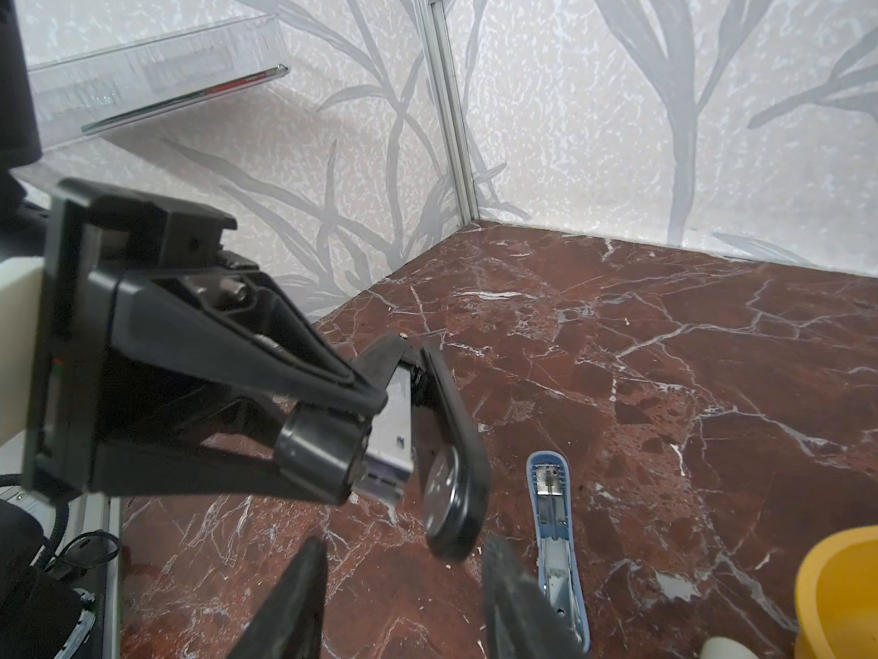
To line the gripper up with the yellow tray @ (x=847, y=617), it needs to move 21.5 centimetres right.
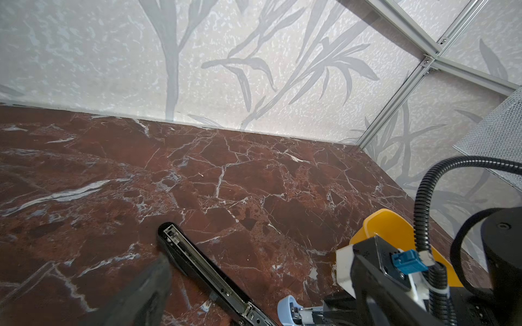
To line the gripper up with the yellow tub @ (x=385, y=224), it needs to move 28.4 centimetres right.
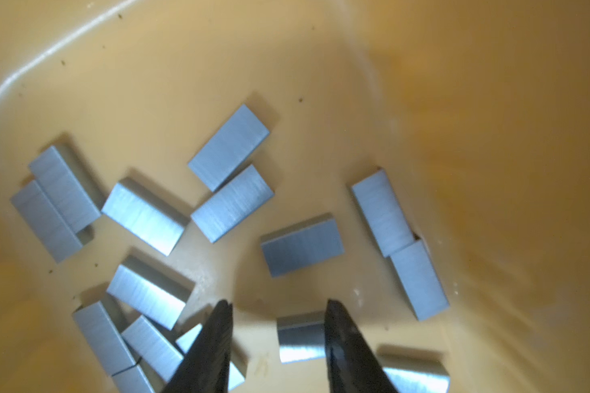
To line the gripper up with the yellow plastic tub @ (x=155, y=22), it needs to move 3.8 centimetres left.
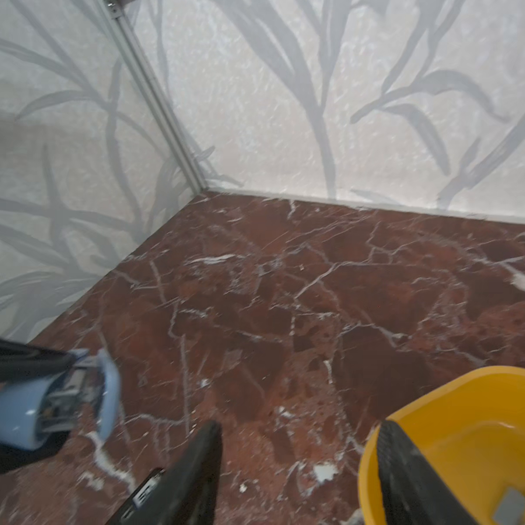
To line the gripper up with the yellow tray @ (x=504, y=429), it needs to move 17.8 centimetres right.
